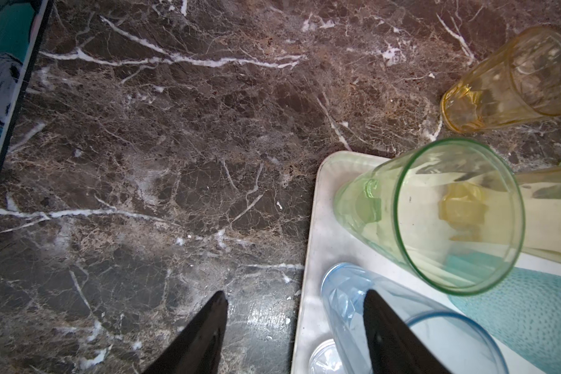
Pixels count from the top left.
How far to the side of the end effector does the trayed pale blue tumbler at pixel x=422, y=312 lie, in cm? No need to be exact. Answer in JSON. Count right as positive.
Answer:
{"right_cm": 7}
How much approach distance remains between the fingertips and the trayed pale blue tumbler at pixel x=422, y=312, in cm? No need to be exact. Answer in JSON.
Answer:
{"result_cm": 1}
